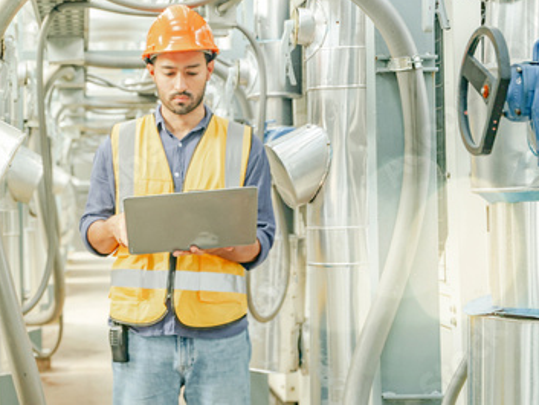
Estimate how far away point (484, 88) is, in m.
1.943
